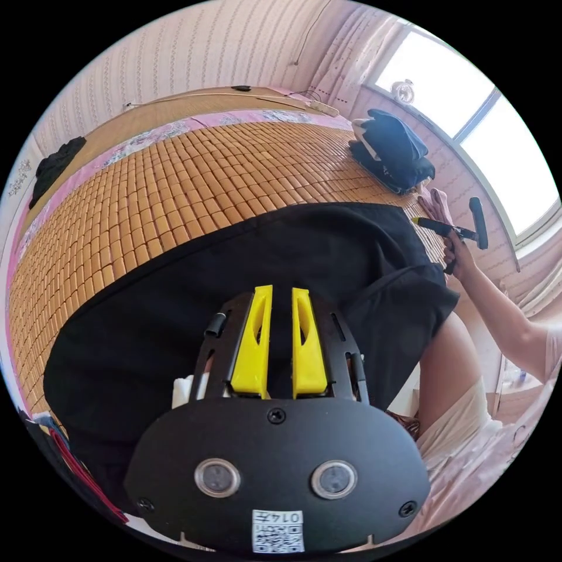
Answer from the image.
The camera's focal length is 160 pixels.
Which is nearer in depth, the surface at (421,239) or the surface at (342,243)? Tell me briefly.

The surface at (342,243) is the nearer one.

Say the depth of the bamboo mat at (175,175). (in mm) Roughly is fine. Tell me briefly.

Estimated at 320 mm.

the depth at the surface at (283,253)? (in mm) Roughly is fine. Tell me briefly.

About 306 mm from the camera.

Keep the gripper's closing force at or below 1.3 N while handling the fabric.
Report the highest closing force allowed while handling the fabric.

The highest closing force allowed is 1.3 N.

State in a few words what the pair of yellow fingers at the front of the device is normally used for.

gripping and holding objects

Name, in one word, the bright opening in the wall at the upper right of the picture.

Window

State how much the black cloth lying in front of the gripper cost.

The photo gives no sign of the black cloth's price, so I can't tell.

Please report the distance between the lens and the surface at (302,184). (in mm) Roughly is fine. Tell me briefly.

Somewhere near 407 mm.

